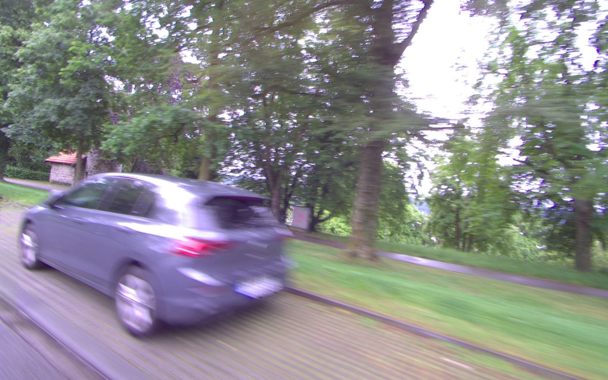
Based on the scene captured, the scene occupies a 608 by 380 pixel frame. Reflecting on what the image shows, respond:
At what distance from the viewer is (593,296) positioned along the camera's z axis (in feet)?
32.2

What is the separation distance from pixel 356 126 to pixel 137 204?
439cm

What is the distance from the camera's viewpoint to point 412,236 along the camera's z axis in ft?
185

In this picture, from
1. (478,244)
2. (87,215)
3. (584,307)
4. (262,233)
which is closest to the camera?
(262,233)

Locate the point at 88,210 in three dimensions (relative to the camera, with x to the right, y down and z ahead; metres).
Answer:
(-2.41, 0.13, 3.46)

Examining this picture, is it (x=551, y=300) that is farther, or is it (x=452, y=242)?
(x=452, y=242)

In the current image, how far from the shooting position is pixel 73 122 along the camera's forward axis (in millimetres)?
14573

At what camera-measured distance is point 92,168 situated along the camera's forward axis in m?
34.1

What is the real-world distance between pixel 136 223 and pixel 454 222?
3190cm

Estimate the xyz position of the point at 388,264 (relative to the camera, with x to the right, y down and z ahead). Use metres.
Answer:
(2.46, 1.89, 9.27)

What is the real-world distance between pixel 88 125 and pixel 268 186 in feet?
33.0

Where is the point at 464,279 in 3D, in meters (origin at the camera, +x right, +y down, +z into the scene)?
(4.65, 2.29, 9.16)

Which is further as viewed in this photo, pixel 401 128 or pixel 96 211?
pixel 401 128

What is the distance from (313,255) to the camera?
9.54 metres

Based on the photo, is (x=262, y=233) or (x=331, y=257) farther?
(x=331, y=257)

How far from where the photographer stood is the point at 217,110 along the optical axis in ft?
25.3

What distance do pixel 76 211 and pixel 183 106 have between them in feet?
36.8

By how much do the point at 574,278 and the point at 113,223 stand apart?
51.3 ft

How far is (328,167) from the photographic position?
15548mm

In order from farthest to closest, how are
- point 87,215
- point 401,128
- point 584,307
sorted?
point 584,307 > point 401,128 > point 87,215

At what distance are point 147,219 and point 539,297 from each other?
9514mm

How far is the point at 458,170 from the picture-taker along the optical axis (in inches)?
876

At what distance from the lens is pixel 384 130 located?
6.00 metres
